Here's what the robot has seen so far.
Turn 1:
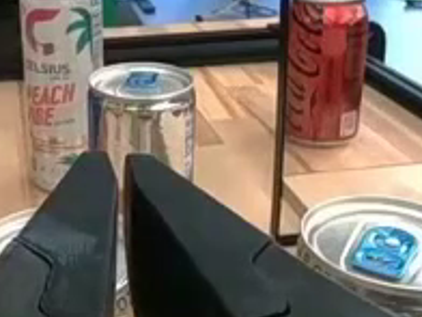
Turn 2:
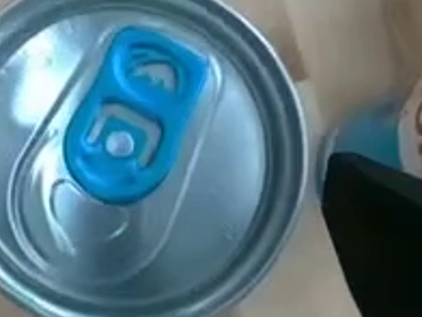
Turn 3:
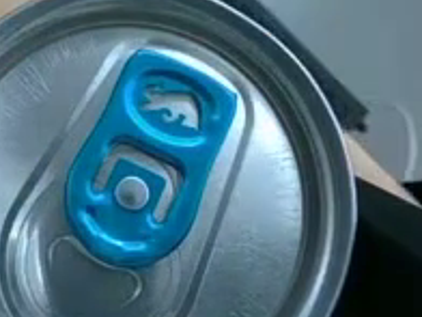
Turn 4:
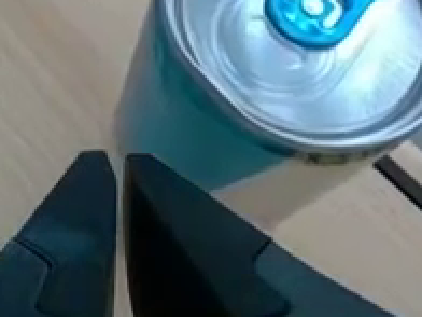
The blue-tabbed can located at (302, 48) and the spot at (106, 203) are 0.05 meters apart.
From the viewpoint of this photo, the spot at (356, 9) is 0.12 meters away.
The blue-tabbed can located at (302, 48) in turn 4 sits 0.12 meters from the camera.
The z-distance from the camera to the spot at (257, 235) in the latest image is 0.08 meters.
